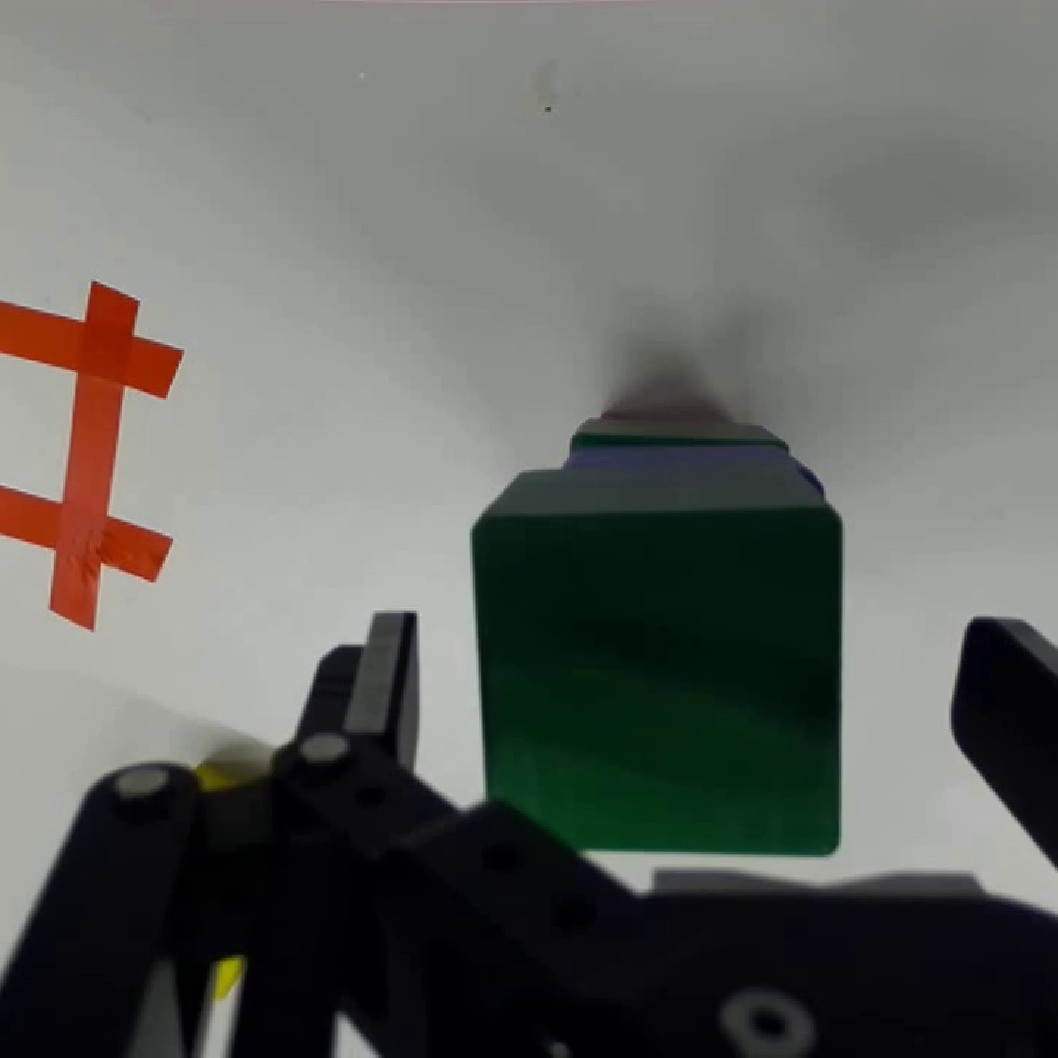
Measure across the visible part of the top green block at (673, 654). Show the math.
Actual span: about 4.8 cm
Endpoints: (479, 654), (838, 654)
Span in the image = 838 - 479 = 359 px
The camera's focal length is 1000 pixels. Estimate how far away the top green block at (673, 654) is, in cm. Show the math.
Distance = focal length * actual span / span in the image = 1000 * 4.8 / 359 = 13.4 cm
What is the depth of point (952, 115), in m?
0.299
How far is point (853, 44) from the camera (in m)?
0.300
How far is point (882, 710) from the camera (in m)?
0.337
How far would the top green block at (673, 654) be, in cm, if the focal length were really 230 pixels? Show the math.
Distance = focal length * actual span / span in the image = 230 * 4.8 / 359 = 3.1 cm
